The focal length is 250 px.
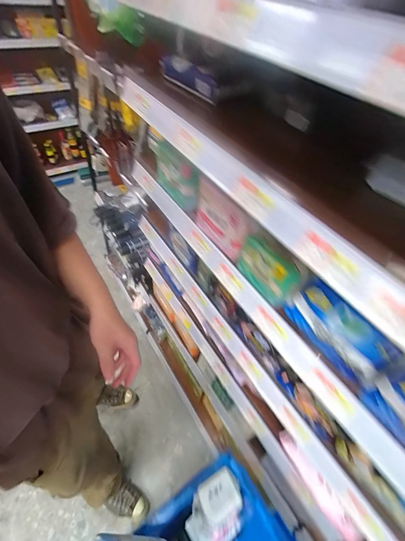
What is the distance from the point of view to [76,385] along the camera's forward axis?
52.2 cm

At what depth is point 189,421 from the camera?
51.95 inches

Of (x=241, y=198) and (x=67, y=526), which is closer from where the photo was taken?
(x=241, y=198)

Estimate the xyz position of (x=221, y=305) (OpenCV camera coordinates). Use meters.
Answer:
(0.043, 0.080, 0.583)

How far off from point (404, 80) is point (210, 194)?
0.300 metres

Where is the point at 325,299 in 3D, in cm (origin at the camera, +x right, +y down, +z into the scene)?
(15.0, 3.6, 30.8)

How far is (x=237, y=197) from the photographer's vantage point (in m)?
0.334

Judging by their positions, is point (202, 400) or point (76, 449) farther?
point (202, 400)

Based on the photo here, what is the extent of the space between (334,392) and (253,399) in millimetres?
364

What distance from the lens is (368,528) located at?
395mm

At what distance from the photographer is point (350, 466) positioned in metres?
0.404

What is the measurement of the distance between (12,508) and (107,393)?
0.527 meters

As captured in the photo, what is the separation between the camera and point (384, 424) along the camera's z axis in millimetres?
302

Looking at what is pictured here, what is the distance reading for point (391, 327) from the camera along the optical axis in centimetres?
22.7

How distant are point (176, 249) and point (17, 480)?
54.8 cm

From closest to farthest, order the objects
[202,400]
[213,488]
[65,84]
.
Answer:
[213,488]
[202,400]
[65,84]

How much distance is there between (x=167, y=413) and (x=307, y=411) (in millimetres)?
1097

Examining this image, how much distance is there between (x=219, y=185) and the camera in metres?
0.357

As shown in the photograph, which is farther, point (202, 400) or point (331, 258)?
point (202, 400)

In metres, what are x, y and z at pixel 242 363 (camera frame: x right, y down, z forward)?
(0.088, 0.201, 0.546)

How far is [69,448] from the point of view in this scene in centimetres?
51.5

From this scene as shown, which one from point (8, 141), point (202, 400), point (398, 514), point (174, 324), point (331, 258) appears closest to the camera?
point (331, 258)

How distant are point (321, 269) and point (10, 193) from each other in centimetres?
35.0
